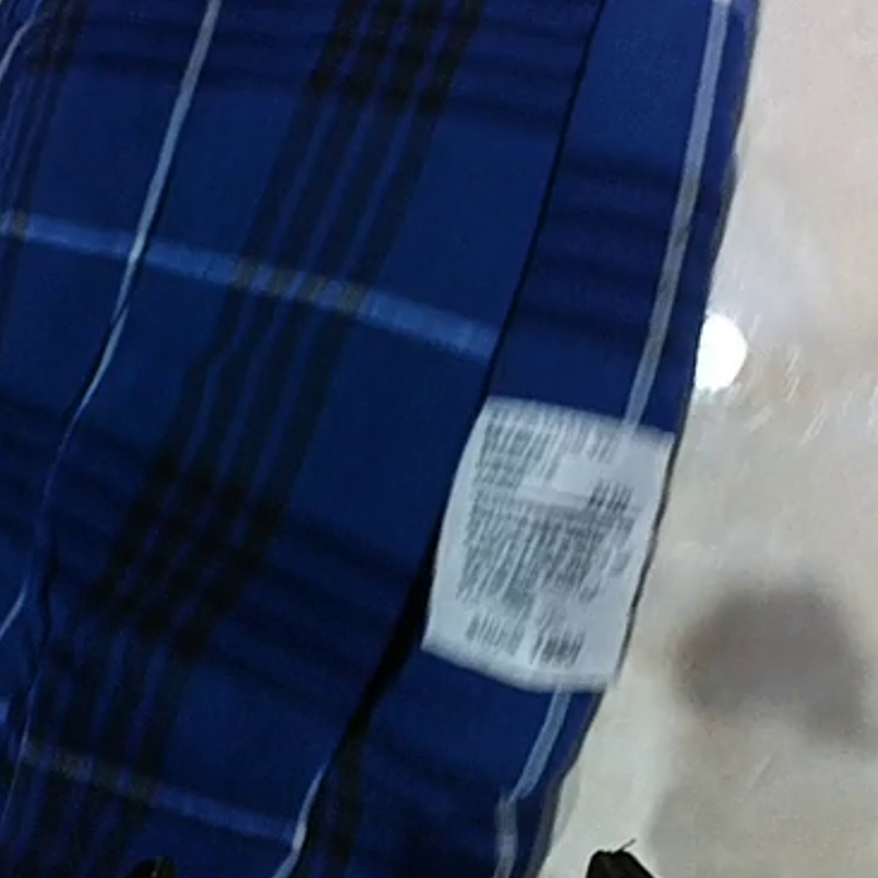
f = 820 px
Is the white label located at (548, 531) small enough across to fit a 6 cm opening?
Yes.
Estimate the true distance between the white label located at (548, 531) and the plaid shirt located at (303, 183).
Around 8.9 cm.
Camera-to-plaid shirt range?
Around 16.9 cm.
